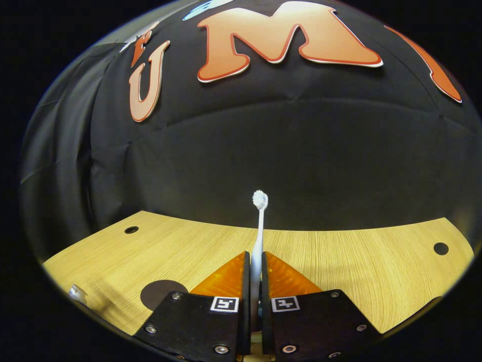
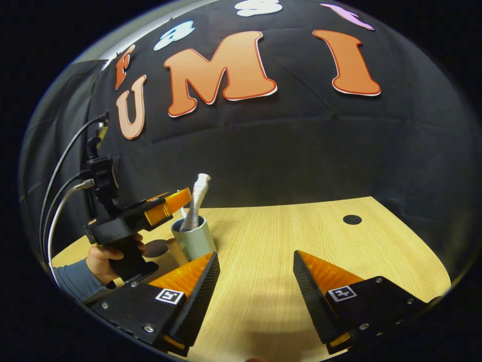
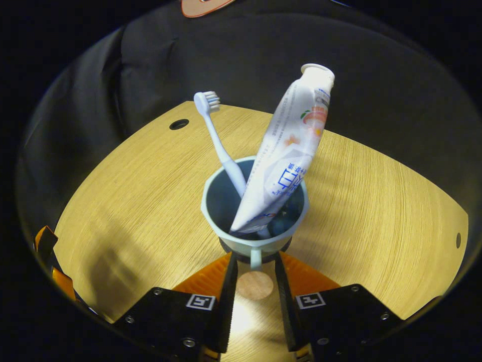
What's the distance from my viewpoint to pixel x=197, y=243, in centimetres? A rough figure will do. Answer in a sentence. The range from the camera to pixel x=197, y=243 is 20 cm.
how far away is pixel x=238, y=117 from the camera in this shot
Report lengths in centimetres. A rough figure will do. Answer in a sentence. Looking through the camera, pixel x=238, y=117 is about 39 cm away.
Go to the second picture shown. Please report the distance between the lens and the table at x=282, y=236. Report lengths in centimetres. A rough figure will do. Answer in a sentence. The distance from the camera to the table at x=282, y=236 comes out to 36 cm.
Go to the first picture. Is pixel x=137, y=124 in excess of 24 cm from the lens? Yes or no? Yes.
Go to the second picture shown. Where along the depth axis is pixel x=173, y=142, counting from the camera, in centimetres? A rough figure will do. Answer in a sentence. The distance from the camera to pixel x=173, y=142 comes out to 52 cm.
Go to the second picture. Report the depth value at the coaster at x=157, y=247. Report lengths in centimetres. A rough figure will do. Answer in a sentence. The estimated depth of the coaster at x=157, y=247 from the camera is 38 cm.
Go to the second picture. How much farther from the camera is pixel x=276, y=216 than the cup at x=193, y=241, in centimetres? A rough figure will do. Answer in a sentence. Along the optical axis, pixel x=276, y=216 lies beyond the cup at x=193, y=241 by 18 cm.
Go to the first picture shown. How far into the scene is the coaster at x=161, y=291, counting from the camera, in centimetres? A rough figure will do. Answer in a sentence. The coaster at x=161, y=291 sits 19 cm from the camera.
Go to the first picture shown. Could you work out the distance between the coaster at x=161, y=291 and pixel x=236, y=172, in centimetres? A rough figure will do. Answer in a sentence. The vector from the coaster at x=161, y=291 to pixel x=236, y=172 has a length of 31 cm.
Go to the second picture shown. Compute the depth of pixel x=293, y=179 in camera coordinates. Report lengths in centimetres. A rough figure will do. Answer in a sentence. Looking through the camera, pixel x=293, y=179 is about 47 cm away.
